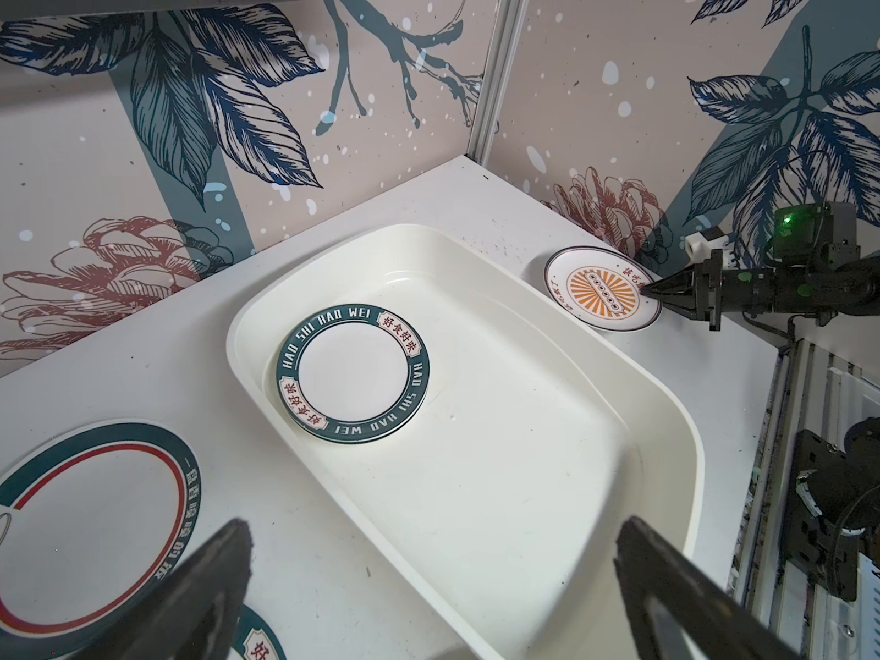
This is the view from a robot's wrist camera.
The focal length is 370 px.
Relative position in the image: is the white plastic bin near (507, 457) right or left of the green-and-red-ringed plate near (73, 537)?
Right
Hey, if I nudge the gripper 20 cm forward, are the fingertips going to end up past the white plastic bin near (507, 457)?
No
